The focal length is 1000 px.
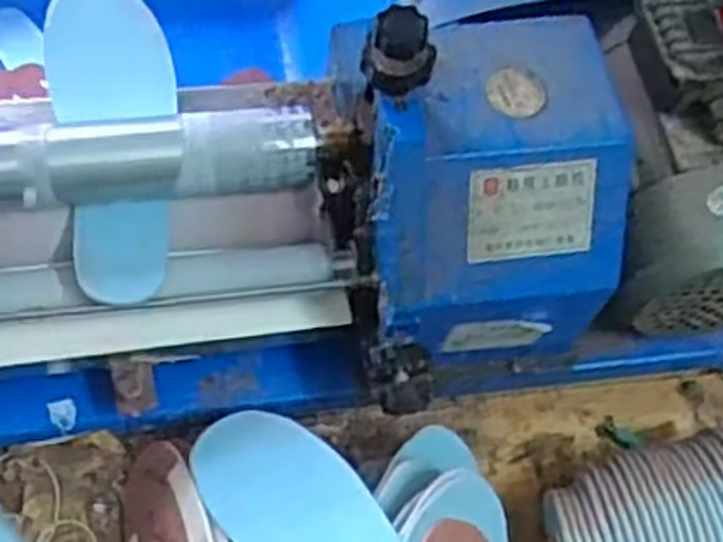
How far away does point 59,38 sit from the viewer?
2.191ft

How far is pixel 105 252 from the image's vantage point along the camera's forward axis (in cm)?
61.1

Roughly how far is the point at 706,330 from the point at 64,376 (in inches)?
17.96

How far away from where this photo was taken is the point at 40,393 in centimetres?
67.2

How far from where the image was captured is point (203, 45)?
1.257m

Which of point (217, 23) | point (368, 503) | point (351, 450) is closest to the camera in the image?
point (368, 503)

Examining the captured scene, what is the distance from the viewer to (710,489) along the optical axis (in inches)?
26.71

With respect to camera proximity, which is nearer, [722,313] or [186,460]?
[186,460]

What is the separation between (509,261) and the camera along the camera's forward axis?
0.634m

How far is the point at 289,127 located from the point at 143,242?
115 mm

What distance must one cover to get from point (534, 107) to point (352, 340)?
0.204 meters

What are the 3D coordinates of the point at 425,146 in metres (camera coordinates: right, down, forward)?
(0.035, -0.070, 0.579)

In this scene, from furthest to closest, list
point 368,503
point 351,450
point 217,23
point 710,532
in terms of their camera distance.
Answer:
point 217,23 → point 351,450 → point 710,532 → point 368,503

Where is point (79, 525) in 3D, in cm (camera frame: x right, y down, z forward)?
(-19.5, 17.6, 67.3)

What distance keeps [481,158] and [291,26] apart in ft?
2.265

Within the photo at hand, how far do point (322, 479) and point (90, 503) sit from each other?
18.4 cm

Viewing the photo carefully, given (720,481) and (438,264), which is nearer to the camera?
(438,264)

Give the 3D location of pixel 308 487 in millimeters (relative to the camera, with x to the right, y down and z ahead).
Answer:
(-33, 133, 610)

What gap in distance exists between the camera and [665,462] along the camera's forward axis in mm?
692

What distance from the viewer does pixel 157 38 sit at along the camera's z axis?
0.679 metres

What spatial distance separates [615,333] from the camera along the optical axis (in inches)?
28.91

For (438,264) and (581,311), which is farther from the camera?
(581,311)

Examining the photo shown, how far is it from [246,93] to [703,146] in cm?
31.0
